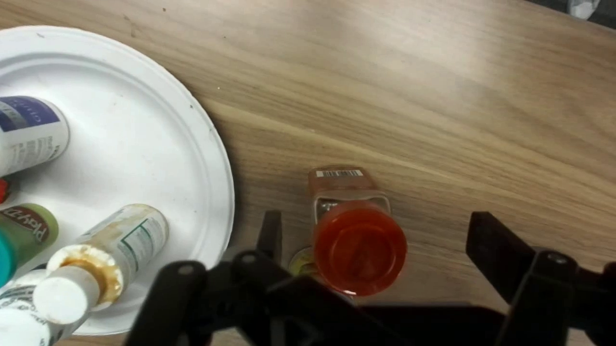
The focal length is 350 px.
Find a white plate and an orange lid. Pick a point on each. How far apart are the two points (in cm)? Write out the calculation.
White plate: at (144, 156), depth ≈ 25.5 cm
Orange lid: at (360, 239), depth ≈ 16.2 cm
Difference in the image plane ≈ 14.8 cm
Depth difference = 25.5 - 16.2 = 9.3 cm
Straight-line distance = √(difference in the image plane² + depth difference²) = √(14.8² + 9.3²) = 17.5 cm
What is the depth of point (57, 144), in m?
0.24
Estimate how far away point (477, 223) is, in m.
0.15
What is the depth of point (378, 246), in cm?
16.3
